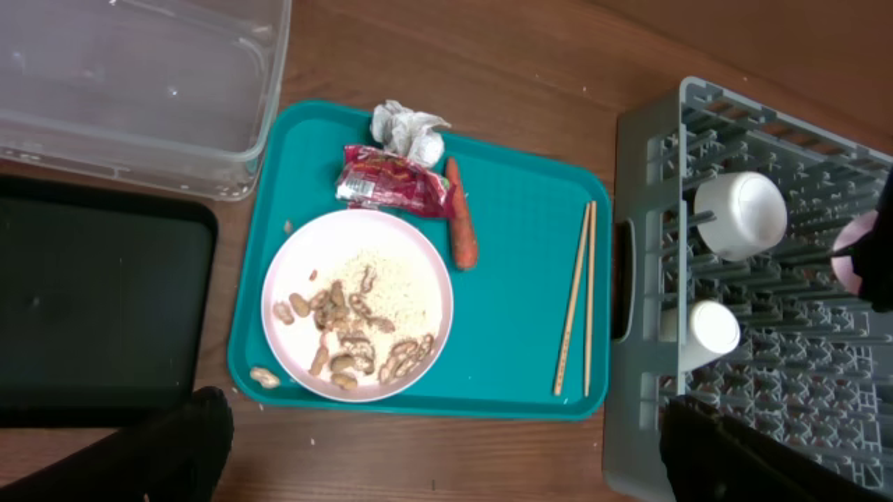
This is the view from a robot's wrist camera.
Give the true size of the paper ball along its longest axis.
Answer: 8.0 cm.
Compute the norm of the vector from the chopsticks at (x=575, y=301) to the cup at (x=715, y=331).
Answer: 15.0 cm.
The grey dish rack or the black tray at (x=96, y=307), farther from camera?
Answer: The grey dish rack.
Of the white plate and the teal tray at (x=516, y=364), which sits deeper in the scene?
Answer: The teal tray.
For my lab report, what is the width of the paper ball?
Answer: 4.7 cm.
